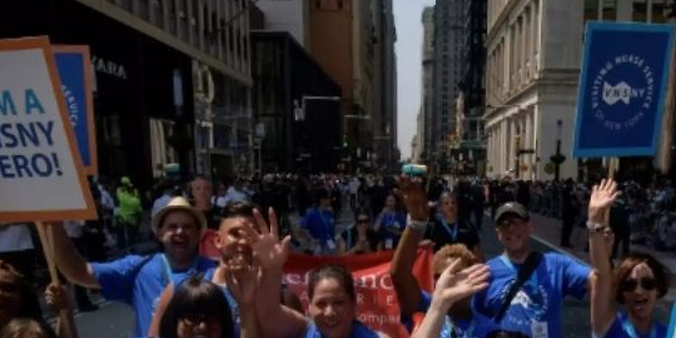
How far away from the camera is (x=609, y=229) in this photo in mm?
3319

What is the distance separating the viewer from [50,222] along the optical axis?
376 cm

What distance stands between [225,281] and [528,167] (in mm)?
53873

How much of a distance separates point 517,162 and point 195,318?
55030 mm

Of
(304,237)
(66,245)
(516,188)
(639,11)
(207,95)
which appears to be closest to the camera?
(66,245)

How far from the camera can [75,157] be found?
3351 millimetres

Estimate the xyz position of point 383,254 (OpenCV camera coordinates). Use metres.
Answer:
(0.46, 0.85, 6.39)

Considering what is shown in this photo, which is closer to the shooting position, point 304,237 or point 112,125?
point 304,237

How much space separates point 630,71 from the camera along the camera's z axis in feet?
14.4

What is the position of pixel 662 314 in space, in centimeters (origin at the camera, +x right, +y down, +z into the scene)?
(474, 212, 882)

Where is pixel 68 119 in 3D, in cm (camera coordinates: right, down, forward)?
(-125, -22, 334)

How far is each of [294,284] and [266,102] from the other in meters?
64.8

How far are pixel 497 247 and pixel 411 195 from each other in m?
12.6

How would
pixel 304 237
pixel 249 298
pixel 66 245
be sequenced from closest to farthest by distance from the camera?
pixel 249 298
pixel 66 245
pixel 304 237

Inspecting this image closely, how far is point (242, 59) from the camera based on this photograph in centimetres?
4772

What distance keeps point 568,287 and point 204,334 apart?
7.36ft

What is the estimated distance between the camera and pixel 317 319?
122 inches

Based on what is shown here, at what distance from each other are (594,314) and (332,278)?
1.39m

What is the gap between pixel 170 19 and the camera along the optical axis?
3098 centimetres

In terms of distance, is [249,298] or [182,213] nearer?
[249,298]

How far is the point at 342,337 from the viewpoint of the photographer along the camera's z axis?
10.3 feet

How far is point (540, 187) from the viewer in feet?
112

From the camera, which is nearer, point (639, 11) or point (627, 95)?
point (627, 95)
